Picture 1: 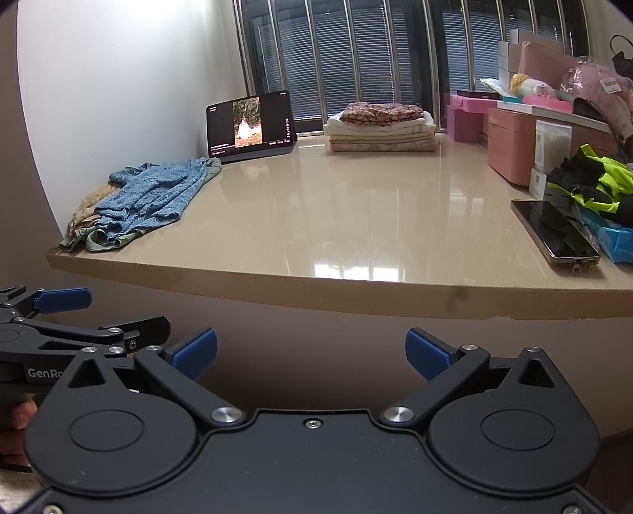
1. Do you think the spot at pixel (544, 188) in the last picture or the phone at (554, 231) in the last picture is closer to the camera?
The phone at (554, 231) in the last picture.
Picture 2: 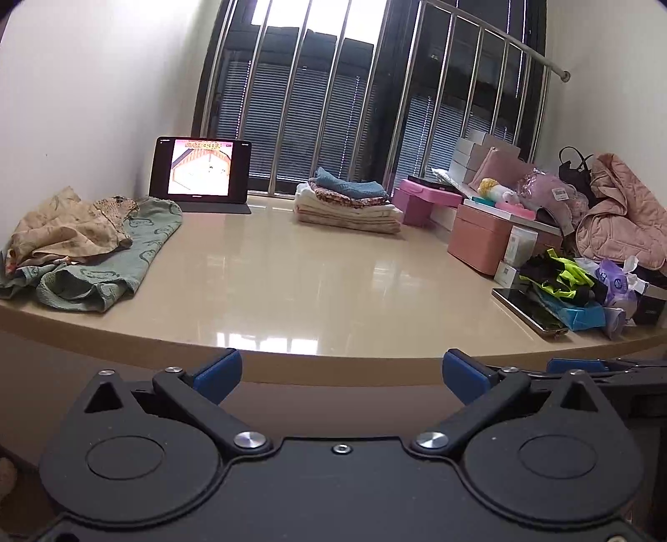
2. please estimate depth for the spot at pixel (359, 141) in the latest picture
Around 39in.
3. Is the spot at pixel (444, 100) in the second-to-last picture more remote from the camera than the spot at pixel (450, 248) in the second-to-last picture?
Yes.
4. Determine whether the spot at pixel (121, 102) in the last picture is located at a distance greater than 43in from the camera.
No.
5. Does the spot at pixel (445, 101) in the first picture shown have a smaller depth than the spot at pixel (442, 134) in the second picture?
Yes.
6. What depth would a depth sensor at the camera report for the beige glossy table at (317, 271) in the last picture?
Around 19in.
